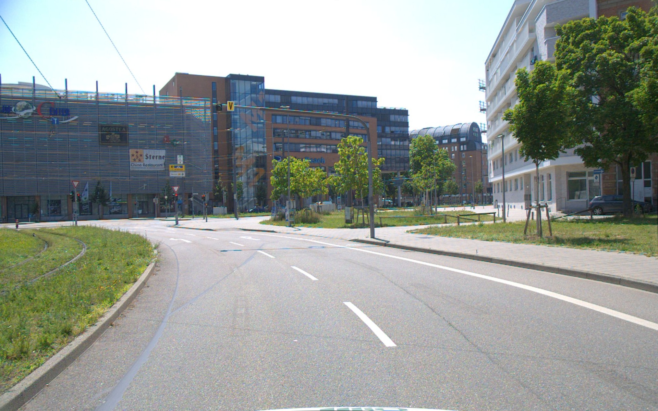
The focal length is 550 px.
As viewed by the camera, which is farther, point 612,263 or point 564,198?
point 564,198

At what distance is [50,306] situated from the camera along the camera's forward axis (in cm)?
789

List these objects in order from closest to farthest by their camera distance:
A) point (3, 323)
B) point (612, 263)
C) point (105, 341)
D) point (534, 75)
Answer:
point (105, 341) → point (3, 323) → point (612, 263) → point (534, 75)

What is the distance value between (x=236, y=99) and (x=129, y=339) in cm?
1810

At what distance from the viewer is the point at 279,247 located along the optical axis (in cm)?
2242

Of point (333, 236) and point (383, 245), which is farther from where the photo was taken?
point (333, 236)

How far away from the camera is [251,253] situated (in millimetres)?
19664

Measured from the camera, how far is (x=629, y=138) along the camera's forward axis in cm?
2734

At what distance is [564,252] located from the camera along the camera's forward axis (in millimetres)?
15315

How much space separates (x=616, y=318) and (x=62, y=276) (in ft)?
37.0

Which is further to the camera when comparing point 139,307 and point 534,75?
point 534,75

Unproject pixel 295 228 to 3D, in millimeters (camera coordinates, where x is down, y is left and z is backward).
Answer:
(1843, 2797, -39758)

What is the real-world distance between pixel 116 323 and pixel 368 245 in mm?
16589

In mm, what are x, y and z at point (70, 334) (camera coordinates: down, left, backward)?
(1436, 3018, -6321)

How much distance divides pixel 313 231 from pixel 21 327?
3004cm

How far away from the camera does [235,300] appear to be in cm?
936

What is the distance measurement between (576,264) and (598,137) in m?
25.3

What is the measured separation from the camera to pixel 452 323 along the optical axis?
7.32 metres

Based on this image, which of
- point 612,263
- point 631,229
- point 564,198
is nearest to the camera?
point 612,263

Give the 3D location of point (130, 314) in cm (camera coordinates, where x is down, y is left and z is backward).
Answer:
(161, 308, -832)

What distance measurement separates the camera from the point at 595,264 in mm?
12400

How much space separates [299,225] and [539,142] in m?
24.8

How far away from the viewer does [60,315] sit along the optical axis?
7.34m
